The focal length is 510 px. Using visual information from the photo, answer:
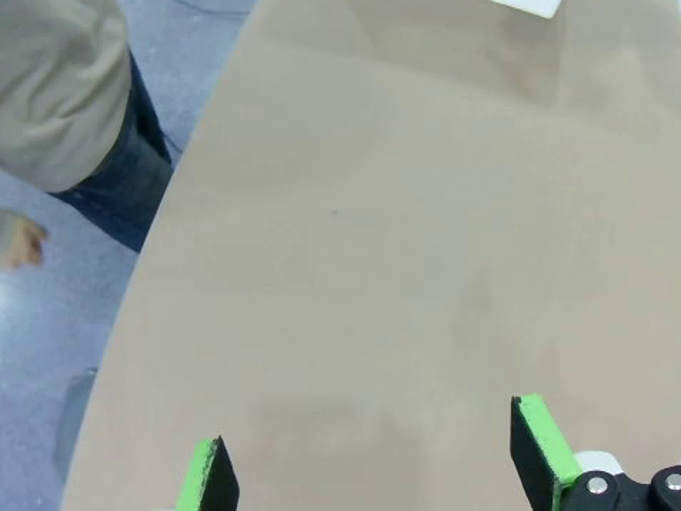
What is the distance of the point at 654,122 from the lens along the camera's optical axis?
1.834 ft

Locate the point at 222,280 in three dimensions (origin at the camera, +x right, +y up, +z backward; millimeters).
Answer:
(-116, -24, -495)

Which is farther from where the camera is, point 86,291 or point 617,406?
point 86,291

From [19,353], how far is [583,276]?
1.527 meters

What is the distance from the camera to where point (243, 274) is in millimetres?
496

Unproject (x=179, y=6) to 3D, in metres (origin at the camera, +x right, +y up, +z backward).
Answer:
(-0.653, 1.021, -1.872)

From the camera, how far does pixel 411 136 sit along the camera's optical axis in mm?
548

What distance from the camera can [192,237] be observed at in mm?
510

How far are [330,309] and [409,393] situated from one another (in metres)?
0.108

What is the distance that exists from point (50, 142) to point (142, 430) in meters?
0.388

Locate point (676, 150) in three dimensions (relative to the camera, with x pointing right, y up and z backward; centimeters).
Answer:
(41.9, 13.7, -54.5)

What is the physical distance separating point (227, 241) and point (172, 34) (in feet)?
5.431

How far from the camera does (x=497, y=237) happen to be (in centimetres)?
50.8

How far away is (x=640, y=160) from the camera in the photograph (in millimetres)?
540

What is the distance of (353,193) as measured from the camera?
0.525 metres

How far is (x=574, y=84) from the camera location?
576 millimetres

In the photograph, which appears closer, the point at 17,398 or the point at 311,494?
the point at 311,494

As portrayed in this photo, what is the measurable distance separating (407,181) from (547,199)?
0.502ft

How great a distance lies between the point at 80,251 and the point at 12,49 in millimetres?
1099

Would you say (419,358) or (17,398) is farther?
(17,398)

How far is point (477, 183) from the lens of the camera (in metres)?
0.528
